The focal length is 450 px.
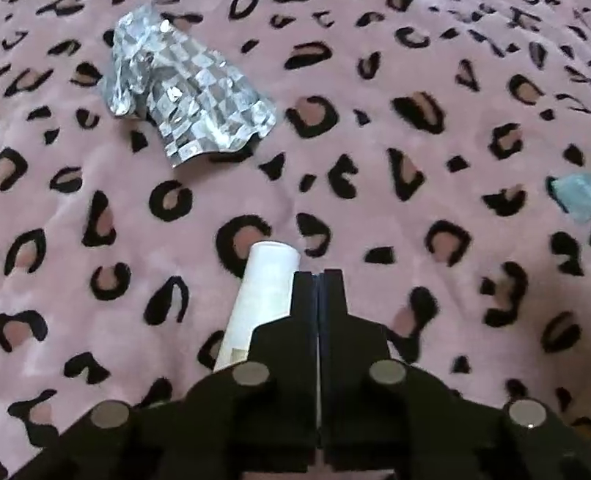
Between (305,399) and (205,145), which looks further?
(205,145)

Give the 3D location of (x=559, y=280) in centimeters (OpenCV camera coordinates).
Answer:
(17.1, 3.2, 26.0)

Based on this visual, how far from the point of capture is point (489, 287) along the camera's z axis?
258mm

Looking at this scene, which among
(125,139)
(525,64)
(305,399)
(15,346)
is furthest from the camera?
(525,64)

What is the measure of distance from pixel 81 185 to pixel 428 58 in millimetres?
273

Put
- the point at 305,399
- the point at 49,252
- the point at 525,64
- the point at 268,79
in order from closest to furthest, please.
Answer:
1. the point at 305,399
2. the point at 49,252
3. the point at 268,79
4. the point at 525,64

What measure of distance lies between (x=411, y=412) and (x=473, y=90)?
0.308 m

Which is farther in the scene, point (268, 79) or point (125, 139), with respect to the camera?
point (268, 79)

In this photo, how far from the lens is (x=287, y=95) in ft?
0.986

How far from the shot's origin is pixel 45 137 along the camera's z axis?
268 mm

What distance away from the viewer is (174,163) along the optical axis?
0.791 ft

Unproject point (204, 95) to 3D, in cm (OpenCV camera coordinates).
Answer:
(-5.5, -8.5, 25.5)

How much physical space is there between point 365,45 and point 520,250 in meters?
0.198

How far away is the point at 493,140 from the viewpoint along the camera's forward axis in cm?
30.4

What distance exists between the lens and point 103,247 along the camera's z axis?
249mm

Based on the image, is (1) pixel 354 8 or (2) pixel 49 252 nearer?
(2) pixel 49 252

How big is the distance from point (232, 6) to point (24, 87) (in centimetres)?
18.5

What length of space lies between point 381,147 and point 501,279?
11.7 centimetres

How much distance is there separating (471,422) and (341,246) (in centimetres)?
19.6

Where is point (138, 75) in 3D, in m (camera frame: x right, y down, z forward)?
(-0.098, -0.098, 0.253)

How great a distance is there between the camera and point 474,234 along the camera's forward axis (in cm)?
27.3

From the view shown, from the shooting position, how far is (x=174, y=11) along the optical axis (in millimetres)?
331

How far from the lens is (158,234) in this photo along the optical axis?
0.840ft
